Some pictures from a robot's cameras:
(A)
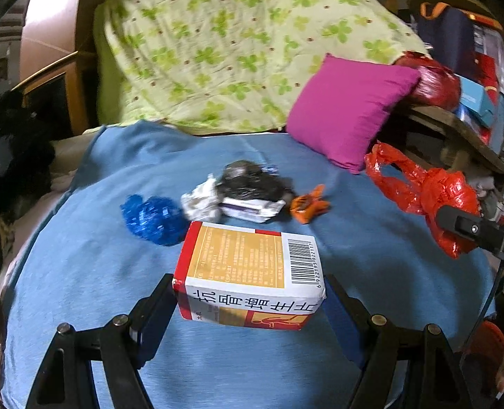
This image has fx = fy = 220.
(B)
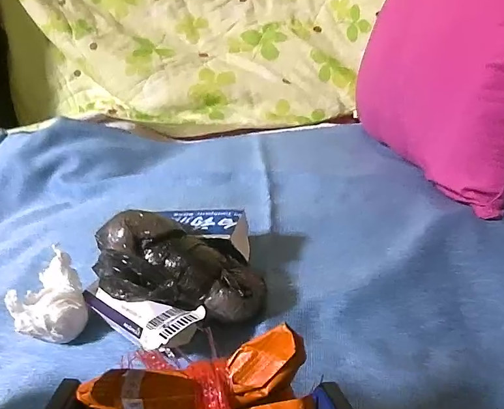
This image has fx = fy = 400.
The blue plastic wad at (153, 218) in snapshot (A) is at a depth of 26cm.
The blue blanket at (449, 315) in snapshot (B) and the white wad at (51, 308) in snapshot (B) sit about 28cm from each other.
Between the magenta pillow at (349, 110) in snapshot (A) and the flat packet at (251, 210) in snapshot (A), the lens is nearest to the flat packet.
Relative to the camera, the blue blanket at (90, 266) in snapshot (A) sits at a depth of 23cm.
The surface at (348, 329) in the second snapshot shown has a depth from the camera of 24cm.
